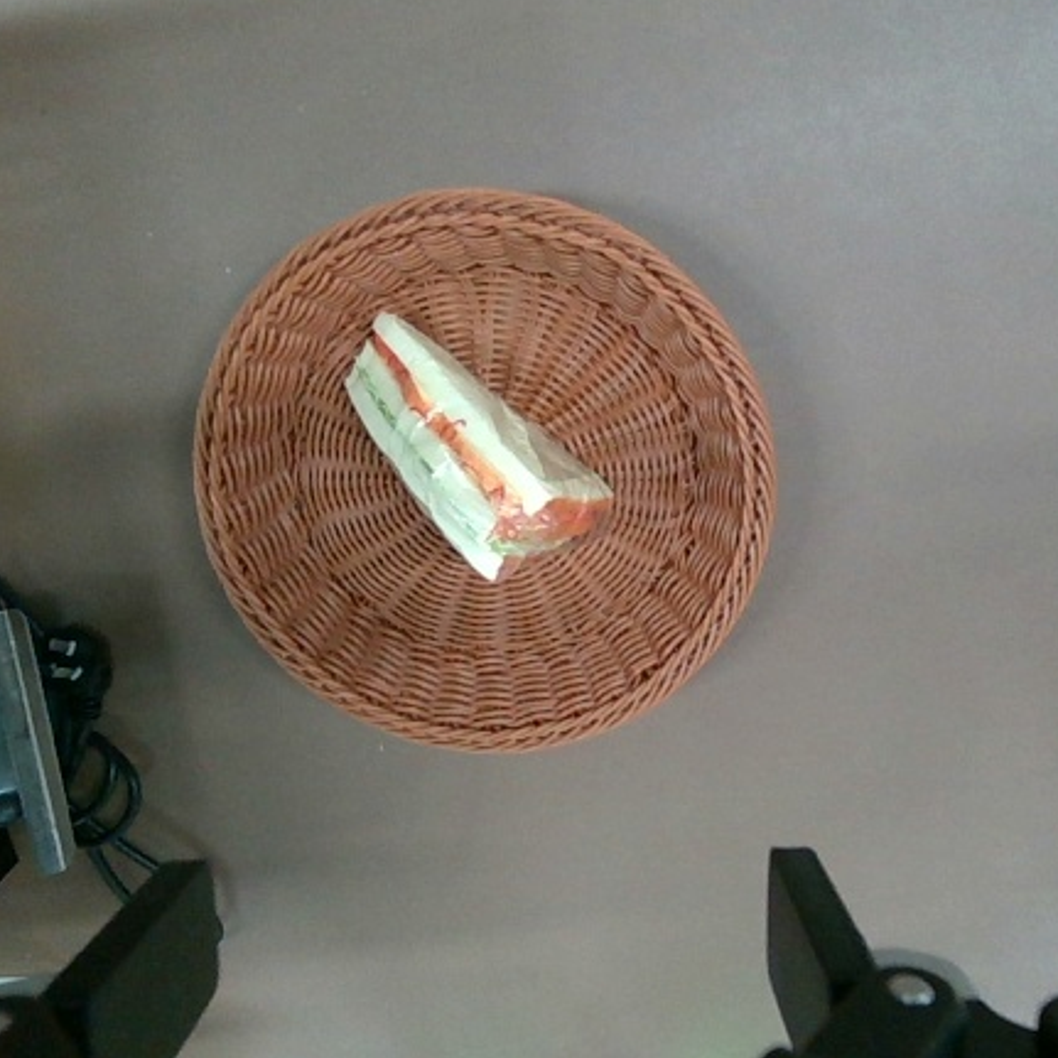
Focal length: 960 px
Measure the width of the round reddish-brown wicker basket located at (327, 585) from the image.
290 mm
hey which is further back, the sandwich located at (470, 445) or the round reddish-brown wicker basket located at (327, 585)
The round reddish-brown wicker basket
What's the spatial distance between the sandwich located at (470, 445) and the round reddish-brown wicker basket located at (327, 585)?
163 mm
